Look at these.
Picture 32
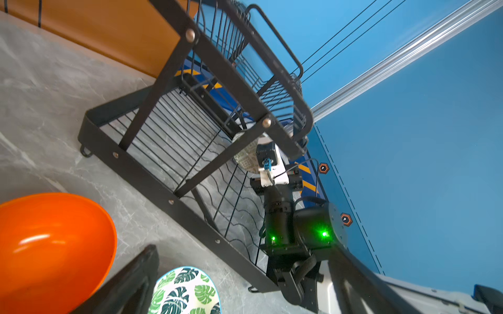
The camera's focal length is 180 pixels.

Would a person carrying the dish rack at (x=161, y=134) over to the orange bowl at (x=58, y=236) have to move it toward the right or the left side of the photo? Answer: left
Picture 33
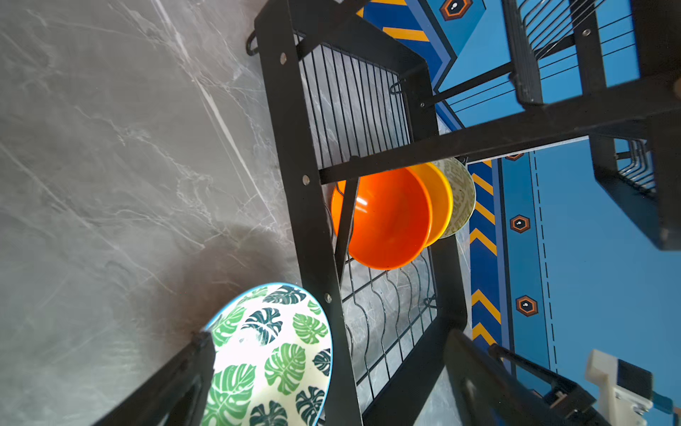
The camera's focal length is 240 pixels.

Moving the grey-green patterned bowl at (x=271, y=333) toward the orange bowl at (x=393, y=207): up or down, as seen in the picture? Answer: up
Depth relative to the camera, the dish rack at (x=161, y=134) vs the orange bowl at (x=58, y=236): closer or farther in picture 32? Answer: farther
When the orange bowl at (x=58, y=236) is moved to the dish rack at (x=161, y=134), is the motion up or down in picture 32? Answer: up
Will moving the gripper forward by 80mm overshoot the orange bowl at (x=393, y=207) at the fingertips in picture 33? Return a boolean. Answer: false
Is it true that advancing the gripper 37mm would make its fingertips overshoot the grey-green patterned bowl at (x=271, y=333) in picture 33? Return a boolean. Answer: false
